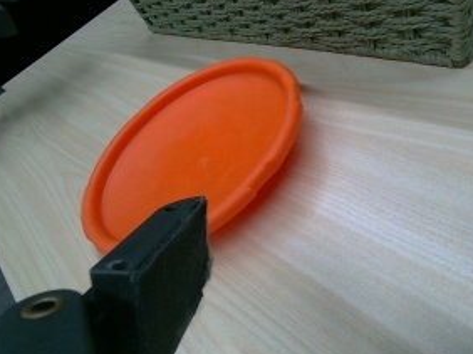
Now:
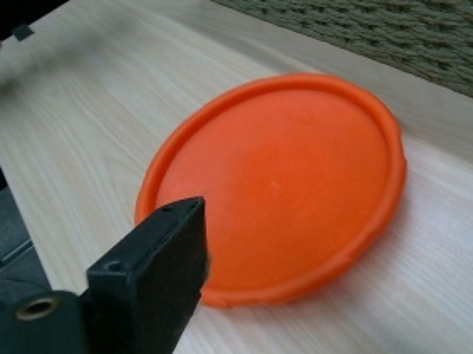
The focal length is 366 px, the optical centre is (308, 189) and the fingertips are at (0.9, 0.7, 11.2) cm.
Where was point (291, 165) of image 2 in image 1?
[217, 140]
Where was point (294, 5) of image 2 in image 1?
[219, 16]
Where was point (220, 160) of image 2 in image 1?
[159, 151]
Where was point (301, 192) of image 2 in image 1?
[225, 158]
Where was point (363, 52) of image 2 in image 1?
[281, 43]
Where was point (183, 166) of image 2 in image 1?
[126, 163]
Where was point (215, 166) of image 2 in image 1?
[154, 157]
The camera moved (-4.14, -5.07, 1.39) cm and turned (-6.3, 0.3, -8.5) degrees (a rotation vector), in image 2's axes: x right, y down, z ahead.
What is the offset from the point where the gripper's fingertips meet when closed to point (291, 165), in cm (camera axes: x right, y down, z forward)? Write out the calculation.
Match in image 1: (217, 140)
Lens distortion: small
Without the rotation = (217, 140) rotated by (6.3, -0.3, 8.5) degrees = (224, 85)
Disparity in y = 85 − 165 = -80 px
Pixels from centre = 85 − 189 = -104 px
Depth = (focal length × move down − pixels from centre × move ahead) / disparity = (366 × (-5.07) − (-104) × 1.39) / (-80) = (-1855.62 − (-144.56)) / (-80) = -1711.06 / (-80) = 21.4 cm
Right of the camera = (x − centre x) × depth / focal length = (291 − 308) × 21.4 / 366 = -1.0 cm
Down from the camera = (y − centre y) × depth / focal length = (165 − 189) × 21.4 / 366 = -1.4 cm
From the fingertips = (right, down, depth) − fingertips = (-1.0, -1.4, 21.4) − (0.9, 0.7, 11.2) = (-1.9, -2.1, 10.2) cm
Between the fingers? no
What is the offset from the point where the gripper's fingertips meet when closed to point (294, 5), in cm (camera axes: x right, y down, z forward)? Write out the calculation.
Match in image 1: (219, 16)
Lens distortion: small
Without the rotation = (219, 16) rotated by (6.3, -0.3, 8.5) degrees = (243, -49)
Disparity in y = -49 − 5 = -54 px
Pixels from centre = -49 − 189 = -238 px
Depth = (focal length × move down − pixels from centre × move ahead) / disparity = (366 × (-5.07) − (-238) × 1.39) / (-54) = (-1855.62 − (-330.82)) / (-54) = -1524.8 / (-54) = 28.2 cm
Right of the camera = (x − centre x) × depth / focal length = (294 − 308) × 28.2 / 366 = -1.1 cm
Down from the camera = (y − centre y) × depth / focal length = (5 − 189) × 28.2 / 366 = -14.2 cm
From the fingertips = (right, down, depth) − fingertips = (-1.1, -14.2, 28.2) − (0.9, 0.7, 11.2) = (-2.0, -14.9, 17.0) cm
Between the fingers? no
